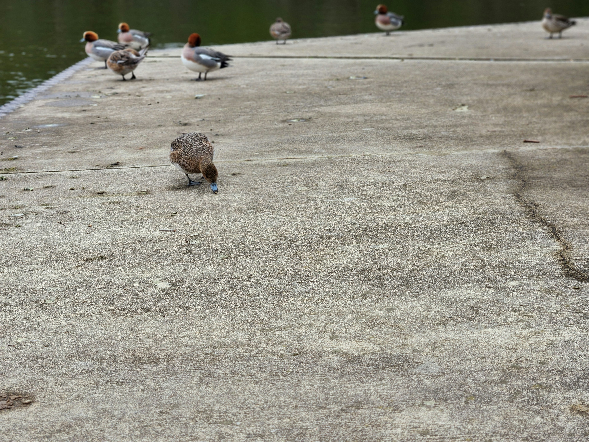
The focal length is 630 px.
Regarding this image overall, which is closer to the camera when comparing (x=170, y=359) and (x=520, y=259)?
(x=170, y=359)

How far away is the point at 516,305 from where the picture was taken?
324 cm

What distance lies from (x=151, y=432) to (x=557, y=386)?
1.67m

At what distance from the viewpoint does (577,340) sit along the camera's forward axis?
2920mm

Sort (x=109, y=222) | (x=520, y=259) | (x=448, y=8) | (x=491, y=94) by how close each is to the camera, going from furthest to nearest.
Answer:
(x=448, y=8)
(x=491, y=94)
(x=109, y=222)
(x=520, y=259)

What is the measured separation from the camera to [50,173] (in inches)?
227

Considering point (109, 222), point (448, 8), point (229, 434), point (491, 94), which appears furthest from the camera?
point (448, 8)

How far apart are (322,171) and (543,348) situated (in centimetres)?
308

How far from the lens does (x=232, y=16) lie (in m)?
30.6

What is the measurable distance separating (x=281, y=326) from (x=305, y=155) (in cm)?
325

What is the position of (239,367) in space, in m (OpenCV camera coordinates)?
(-0.25, 0.66, 2.83)

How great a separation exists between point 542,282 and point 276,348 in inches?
61.2

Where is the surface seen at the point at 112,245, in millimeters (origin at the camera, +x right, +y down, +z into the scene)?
(-1199, 161, 4133)

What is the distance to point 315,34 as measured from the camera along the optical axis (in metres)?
22.0

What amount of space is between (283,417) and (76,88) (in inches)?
355

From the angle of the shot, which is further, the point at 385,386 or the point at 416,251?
the point at 416,251

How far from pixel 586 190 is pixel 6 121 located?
21.8ft

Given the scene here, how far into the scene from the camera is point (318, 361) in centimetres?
285

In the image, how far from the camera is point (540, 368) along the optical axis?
275 cm

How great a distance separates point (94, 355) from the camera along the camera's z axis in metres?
2.93

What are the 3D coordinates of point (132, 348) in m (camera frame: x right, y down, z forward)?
(-0.77, 0.61, 2.98)

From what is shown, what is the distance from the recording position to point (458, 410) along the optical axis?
2.51 metres

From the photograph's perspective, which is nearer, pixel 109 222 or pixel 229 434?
pixel 229 434
